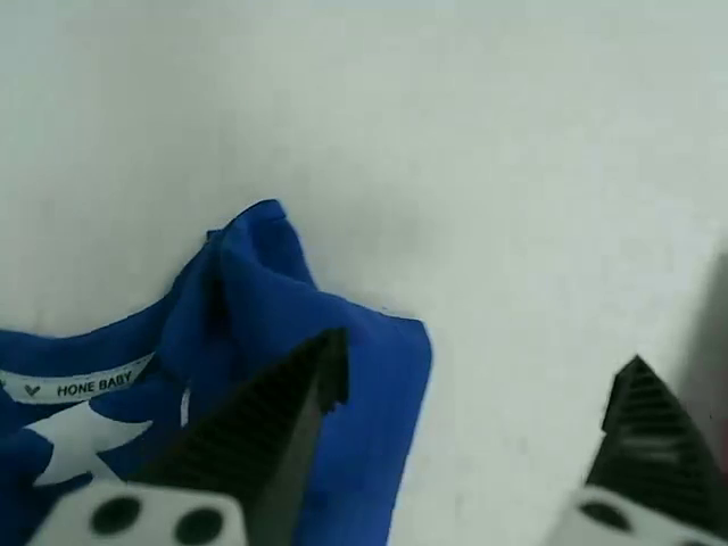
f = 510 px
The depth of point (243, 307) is 17.1 centimetres.
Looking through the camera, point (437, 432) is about 19.4 centimetres away.
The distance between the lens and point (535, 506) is 19.0 centimetres.
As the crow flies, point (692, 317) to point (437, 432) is 10.7 centimetres.
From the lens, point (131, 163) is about 21.1 centimetres away.
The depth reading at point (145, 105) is 21.6 centimetres.
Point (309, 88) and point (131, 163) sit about 8.0 centimetres from each other.
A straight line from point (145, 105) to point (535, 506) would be 22.2 centimetres long.
